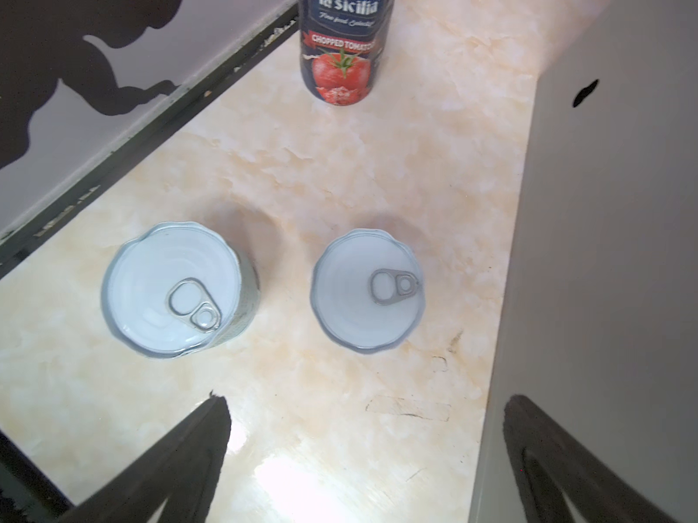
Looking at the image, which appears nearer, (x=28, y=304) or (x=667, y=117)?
(x=667, y=117)

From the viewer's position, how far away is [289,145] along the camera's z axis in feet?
0.849

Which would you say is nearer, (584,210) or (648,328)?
(648,328)

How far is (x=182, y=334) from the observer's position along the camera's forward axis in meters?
0.172

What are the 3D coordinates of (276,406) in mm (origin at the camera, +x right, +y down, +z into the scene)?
(-53, 102, 227)

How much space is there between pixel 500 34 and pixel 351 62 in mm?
202

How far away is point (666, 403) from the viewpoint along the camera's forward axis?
0.121 metres

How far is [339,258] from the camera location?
187 mm

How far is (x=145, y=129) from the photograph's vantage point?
0.976 ft

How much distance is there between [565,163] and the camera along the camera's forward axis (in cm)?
22.3

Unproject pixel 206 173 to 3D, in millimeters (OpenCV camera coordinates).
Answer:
(-119, -70, 248)

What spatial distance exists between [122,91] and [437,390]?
14.50 inches

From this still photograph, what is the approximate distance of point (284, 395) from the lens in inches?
9.00

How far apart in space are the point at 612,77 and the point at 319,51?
21.6 cm

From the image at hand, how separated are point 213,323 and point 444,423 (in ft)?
0.620

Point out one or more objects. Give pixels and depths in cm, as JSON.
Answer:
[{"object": "beige floor", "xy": [325, 181], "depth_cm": 25.7}, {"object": "tomato tin", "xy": [342, 49], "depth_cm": 21.2}, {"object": "wall-side white-lidded tin", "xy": [172, 290], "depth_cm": 17.4}, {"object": "worktop-side white-lidded tin", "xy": [368, 290], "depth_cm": 18.6}]

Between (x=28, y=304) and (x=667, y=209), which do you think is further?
(x=28, y=304)

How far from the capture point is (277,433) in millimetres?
225
